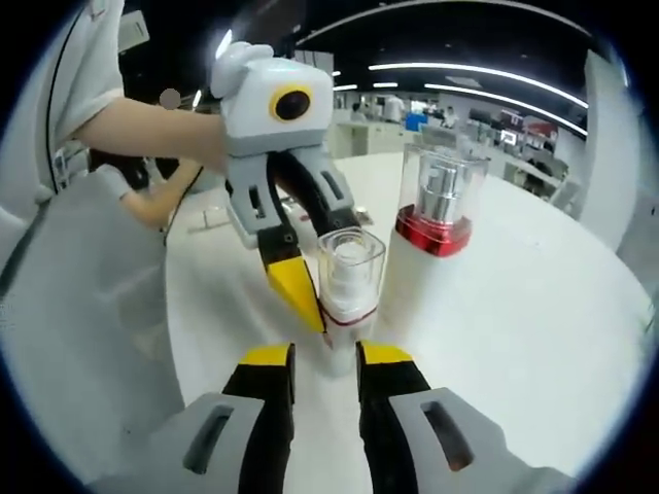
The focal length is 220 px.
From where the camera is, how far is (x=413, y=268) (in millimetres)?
110

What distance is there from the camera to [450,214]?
94 mm

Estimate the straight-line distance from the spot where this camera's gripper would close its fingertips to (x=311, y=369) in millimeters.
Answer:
67

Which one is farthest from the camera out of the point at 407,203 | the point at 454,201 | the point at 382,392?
the point at 407,203

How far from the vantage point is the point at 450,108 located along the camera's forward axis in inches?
151.94

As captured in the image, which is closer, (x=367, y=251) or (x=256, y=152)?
(x=367, y=251)

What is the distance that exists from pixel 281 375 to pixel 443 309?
0.668 feet

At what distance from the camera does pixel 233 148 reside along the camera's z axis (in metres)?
0.128

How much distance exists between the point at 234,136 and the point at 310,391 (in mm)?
196

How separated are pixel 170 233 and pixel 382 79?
5.906 meters

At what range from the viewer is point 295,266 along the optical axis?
0.124 m

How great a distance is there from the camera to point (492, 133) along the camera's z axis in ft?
10.809

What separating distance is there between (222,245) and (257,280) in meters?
0.116

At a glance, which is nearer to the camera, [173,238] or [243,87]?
[243,87]

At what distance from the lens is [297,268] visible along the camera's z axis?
0.124 m

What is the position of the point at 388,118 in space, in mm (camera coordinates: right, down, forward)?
(1368, -2801, 4000)

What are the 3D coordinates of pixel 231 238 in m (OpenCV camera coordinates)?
(-0.159, -0.017, 0.346)

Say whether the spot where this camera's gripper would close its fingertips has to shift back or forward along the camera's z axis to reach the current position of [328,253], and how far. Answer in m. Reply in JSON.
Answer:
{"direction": "back", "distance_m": 0.022}

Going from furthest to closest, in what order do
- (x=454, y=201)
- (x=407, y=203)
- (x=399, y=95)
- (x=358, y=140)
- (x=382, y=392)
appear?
1. (x=399, y=95)
2. (x=358, y=140)
3. (x=407, y=203)
4. (x=454, y=201)
5. (x=382, y=392)

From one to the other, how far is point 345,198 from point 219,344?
7.10 inches

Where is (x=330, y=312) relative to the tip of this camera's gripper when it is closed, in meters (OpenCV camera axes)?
(-0.009, -0.020, -0.011)

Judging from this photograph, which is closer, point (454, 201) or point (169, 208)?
point (454, 201)

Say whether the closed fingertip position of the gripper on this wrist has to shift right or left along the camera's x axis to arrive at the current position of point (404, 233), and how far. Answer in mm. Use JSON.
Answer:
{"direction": "right", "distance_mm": 31}

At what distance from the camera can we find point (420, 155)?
0.300 ft

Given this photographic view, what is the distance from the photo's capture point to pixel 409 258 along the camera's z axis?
111mm

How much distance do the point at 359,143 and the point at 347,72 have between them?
2.832 meters

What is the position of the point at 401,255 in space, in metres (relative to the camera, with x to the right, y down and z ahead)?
(0.042, 0.004, 0.116)
